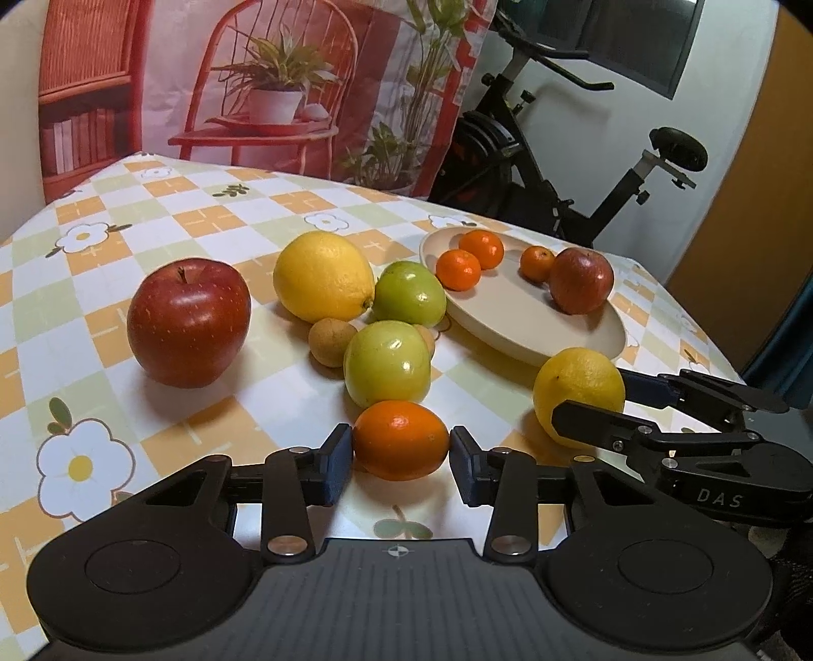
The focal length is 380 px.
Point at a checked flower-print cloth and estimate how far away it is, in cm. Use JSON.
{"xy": [92, 417], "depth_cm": 14.1}
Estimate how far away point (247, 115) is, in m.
0.677
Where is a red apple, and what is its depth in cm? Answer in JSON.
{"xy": [189, 322], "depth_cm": 14.2}
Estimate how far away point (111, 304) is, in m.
0.197
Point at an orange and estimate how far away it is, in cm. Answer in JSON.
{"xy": [400, 440], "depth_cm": 13.4}
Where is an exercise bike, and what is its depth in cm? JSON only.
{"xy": [617, 197], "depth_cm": 100.0}
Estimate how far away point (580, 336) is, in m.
0.310
